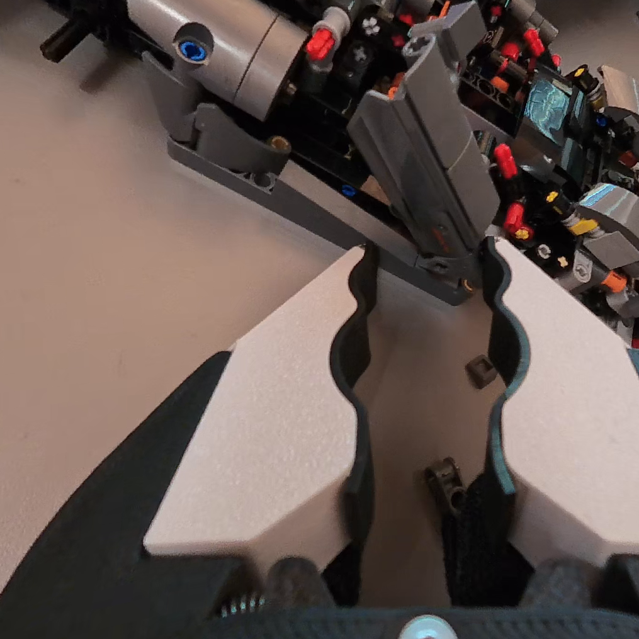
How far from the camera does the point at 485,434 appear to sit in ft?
0.52

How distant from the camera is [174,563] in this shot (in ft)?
0.22

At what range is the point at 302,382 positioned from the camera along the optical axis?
0.09 metres

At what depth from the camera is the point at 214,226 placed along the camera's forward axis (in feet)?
0.51

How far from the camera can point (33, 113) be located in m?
0.15

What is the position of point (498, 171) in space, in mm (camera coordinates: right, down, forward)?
(55, -45, 144)

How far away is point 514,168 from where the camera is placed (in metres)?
0.14

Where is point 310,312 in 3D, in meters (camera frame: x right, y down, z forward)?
(-0.001, -0.002, 0.105)

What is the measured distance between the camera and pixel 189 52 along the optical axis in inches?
4.99

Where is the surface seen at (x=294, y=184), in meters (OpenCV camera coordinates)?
(-0.005, -0.037, 0.142)

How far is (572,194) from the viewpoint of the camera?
0.16 meters

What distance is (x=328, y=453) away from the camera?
0.250ft
